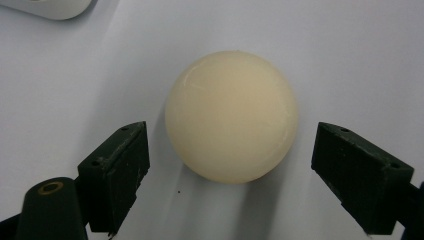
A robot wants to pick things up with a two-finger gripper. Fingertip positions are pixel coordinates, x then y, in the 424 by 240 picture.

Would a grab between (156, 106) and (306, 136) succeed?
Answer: Yes

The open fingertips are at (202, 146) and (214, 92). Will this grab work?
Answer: No

